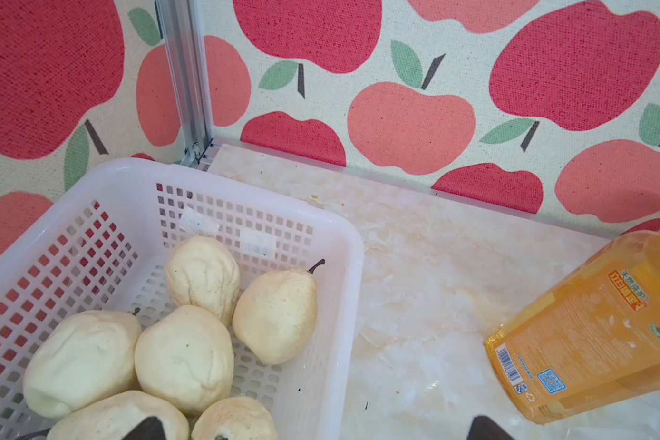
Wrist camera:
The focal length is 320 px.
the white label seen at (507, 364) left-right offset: 20 cm to the right
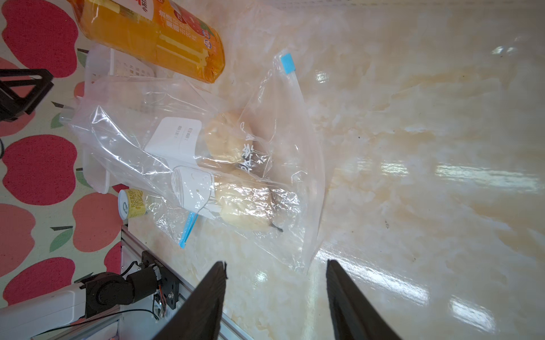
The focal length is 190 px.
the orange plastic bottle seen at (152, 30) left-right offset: 17 cm to the left
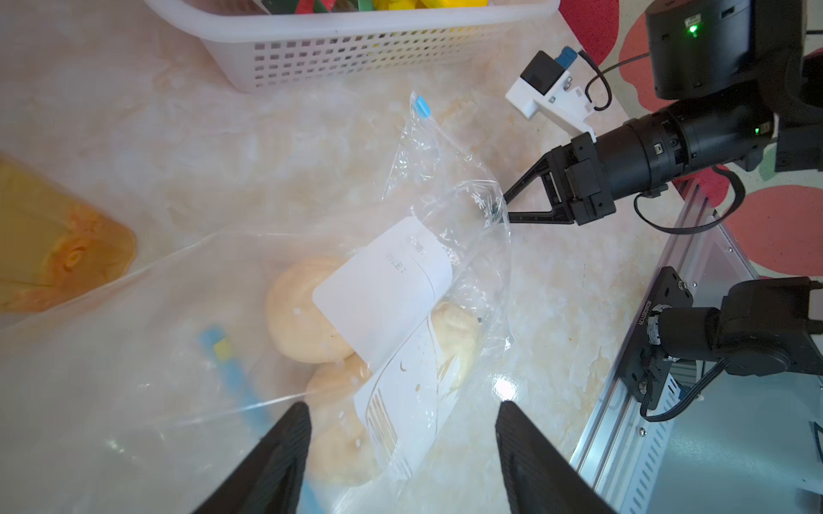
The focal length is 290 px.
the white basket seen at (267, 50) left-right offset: 9 cm to the left
